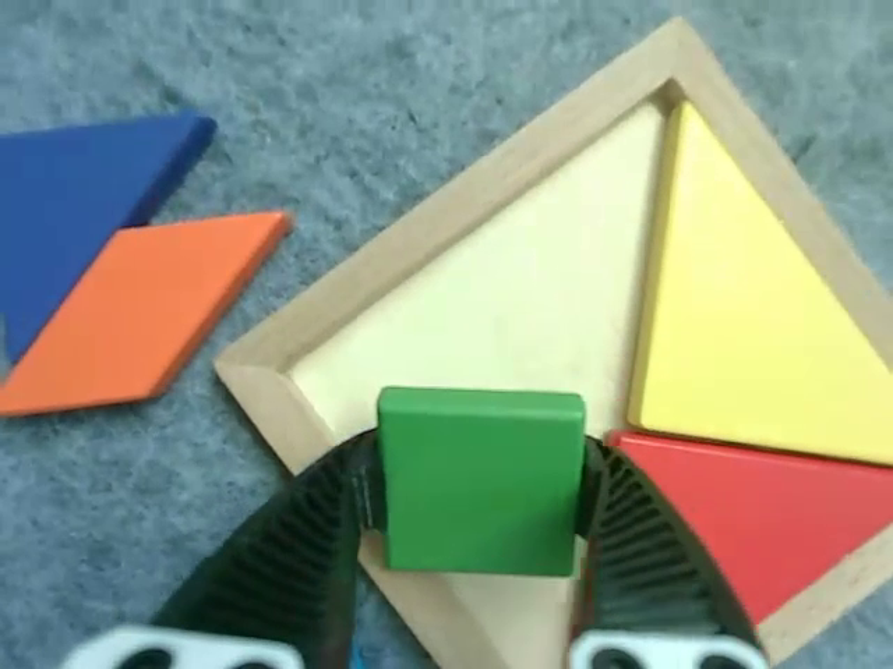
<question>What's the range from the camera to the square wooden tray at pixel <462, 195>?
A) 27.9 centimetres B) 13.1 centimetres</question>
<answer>B</answer>
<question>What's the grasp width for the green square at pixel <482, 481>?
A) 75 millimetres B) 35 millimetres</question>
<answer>B</answer>
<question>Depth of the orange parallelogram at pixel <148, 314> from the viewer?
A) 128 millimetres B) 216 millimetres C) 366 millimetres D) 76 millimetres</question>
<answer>A</answer>
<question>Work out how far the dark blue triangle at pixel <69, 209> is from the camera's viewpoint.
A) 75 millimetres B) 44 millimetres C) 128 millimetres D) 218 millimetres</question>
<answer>C</answer>
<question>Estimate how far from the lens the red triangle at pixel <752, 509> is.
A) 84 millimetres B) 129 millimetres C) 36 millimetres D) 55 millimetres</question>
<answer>B</answer>
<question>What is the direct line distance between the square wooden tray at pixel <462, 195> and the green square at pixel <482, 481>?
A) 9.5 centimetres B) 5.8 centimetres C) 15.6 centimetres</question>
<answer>B</answer>
